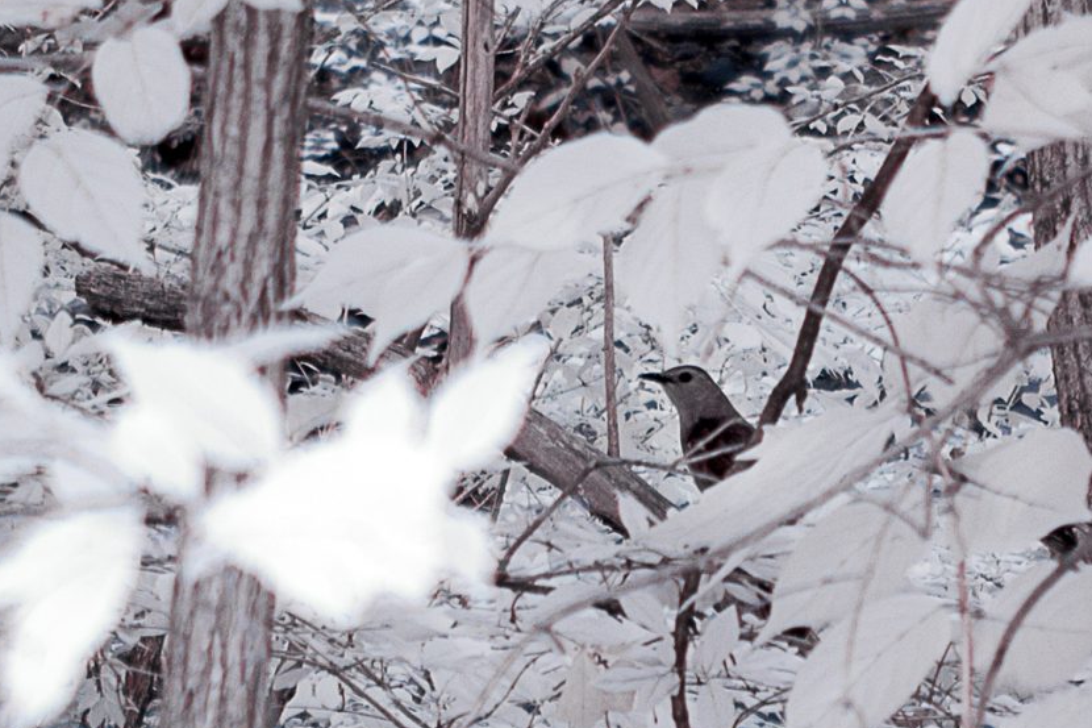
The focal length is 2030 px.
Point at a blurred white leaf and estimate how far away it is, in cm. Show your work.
Pixel: (354, 512)
Endpoints: (221, 552), (450, 482)
Apparent span = √((450 − 221)² + (552 − 482)²) = 239 px
True span ≈ 7.9 cm
Distance from the camera = focal length × true span / apparent span = 2030 × 7.9 / 239 = 67.1 cm
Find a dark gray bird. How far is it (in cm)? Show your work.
Pixel: (705, 423)
Endpoints: (675, 367), (730, 474)
Apparent span = √((730 − 675)² + (474 − 367)²) = 120 px
True span ≈ 9.5 cm
Distance from the camera = focal length × true span / apparent span = 2030 × 9.5 / 120 = 160.7 cm
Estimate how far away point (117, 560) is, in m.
0.685
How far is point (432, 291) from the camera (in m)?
0.756
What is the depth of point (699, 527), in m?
0.779
